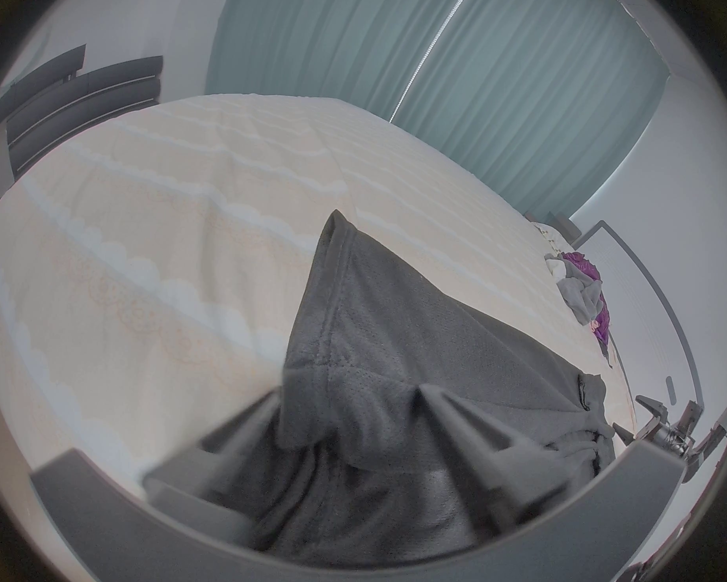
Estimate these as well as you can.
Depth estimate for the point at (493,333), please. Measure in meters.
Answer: Approx. 0.182 m
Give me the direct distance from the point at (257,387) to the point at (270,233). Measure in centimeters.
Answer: Approx. 9.8 cm
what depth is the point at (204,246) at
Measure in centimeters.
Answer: Approx. 9.8 cm
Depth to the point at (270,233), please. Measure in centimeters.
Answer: Approx. 12.8 cm
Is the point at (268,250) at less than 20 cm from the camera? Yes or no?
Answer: Yes
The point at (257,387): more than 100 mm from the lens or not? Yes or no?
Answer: No
